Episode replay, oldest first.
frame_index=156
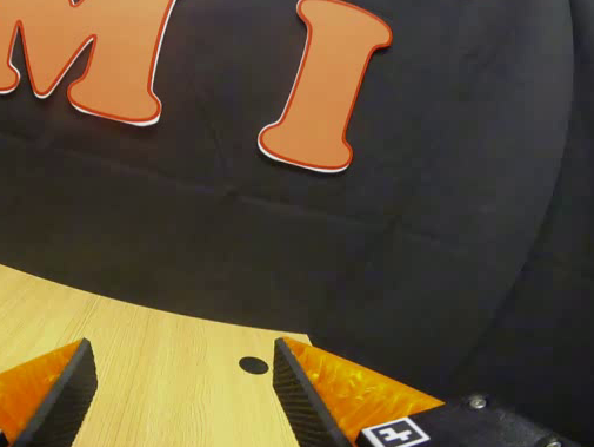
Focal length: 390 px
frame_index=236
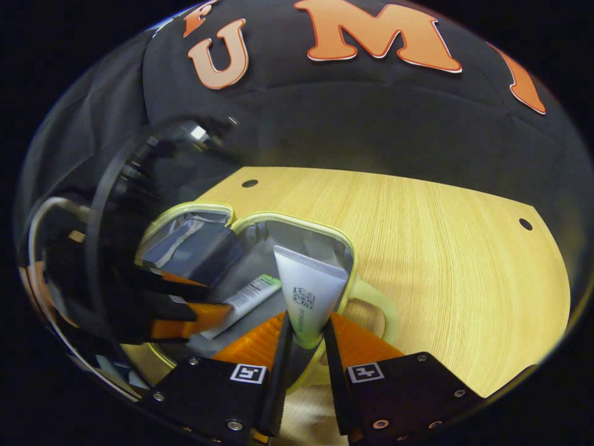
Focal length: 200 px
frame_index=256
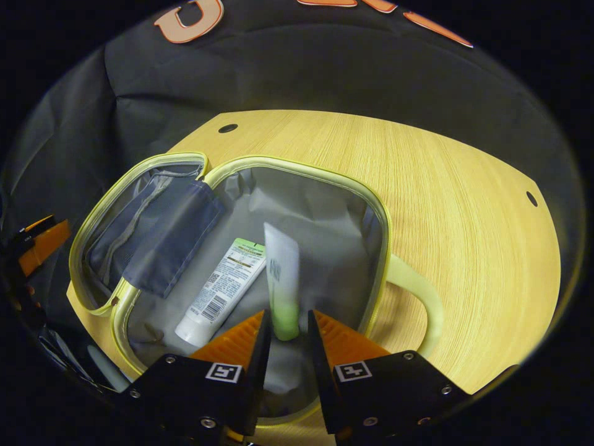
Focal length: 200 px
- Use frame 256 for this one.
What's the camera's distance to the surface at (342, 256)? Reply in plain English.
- Approximately 0.219 meters.
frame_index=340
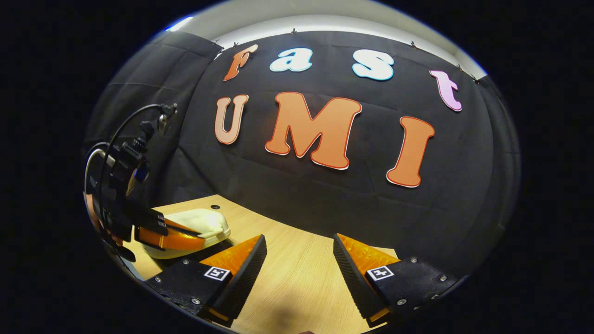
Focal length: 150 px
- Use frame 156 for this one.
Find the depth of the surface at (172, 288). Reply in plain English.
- Close to 0.665 meters.
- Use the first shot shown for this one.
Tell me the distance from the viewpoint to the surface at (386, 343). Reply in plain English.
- Close to 0.824 meters.
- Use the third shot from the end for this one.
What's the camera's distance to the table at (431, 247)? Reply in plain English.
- 0.323 meters, roughly.
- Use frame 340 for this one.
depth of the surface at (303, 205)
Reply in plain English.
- It's about 0.660 meters away.
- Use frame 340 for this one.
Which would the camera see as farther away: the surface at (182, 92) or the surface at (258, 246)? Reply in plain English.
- The surface at (182, 92) is deeper.
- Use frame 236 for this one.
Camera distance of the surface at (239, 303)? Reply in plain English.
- That's 0.228 meters.
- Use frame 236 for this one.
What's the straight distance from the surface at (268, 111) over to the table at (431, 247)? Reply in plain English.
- ~0.599 meters
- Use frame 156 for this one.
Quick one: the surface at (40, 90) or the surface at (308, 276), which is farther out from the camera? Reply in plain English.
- The surface at (308, 276) is farther.
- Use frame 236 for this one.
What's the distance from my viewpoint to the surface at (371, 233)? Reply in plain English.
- The camera is 0.383 meters from the surface at (371, 233).
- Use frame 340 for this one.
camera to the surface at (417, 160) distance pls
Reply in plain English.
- Roughly 0.435 meters.
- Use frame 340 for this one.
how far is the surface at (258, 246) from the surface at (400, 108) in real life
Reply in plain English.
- 0.636 meters
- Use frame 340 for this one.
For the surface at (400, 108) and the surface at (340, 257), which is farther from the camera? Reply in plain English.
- The surface at (400, 108) sits farther back.
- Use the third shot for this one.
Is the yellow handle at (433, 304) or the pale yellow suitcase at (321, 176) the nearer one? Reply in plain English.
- Closer: the yellow handle
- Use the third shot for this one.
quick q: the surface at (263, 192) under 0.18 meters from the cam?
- no
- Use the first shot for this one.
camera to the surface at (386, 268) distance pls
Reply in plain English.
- About 0.733 meters.
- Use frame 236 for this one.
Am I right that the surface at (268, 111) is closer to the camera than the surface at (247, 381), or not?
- no
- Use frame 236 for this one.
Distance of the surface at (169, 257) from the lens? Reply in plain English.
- 0.313 meters from the camera.
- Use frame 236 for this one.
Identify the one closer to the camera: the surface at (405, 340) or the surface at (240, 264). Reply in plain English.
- The surface at (405, 340) is closer to the camera.
